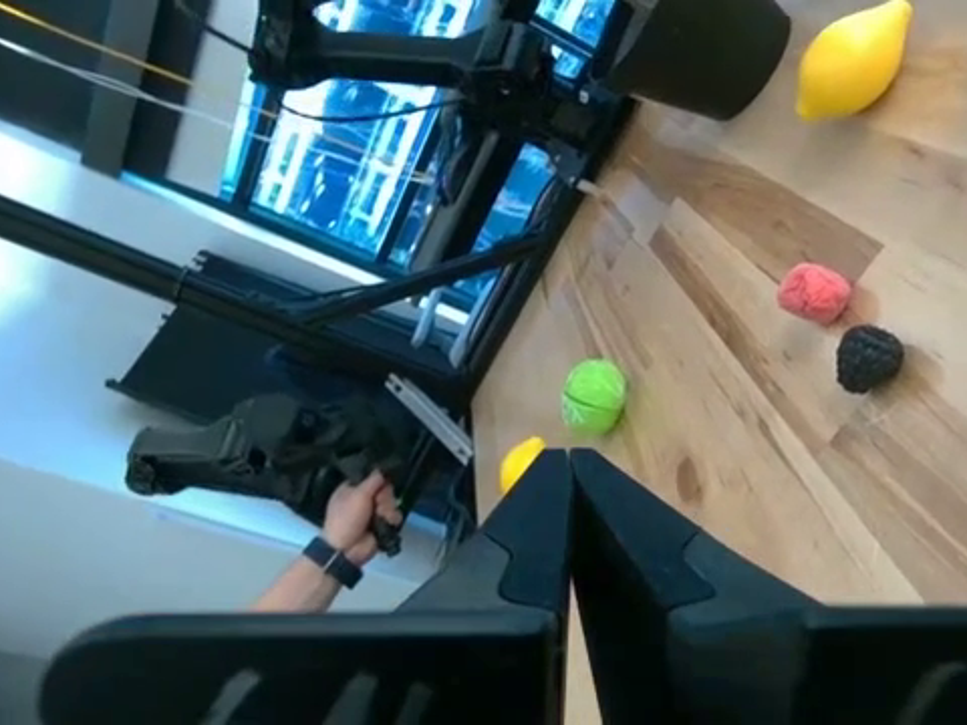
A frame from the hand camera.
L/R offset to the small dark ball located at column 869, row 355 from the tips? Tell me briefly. It's 5.1 inches right.
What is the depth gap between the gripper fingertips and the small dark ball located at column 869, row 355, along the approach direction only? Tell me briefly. 5.6 inches more.
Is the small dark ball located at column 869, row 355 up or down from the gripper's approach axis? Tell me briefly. Shift down.
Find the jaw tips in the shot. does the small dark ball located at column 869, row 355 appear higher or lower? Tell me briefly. The small dark ball located at column 869, row 355 is higher in the shot.
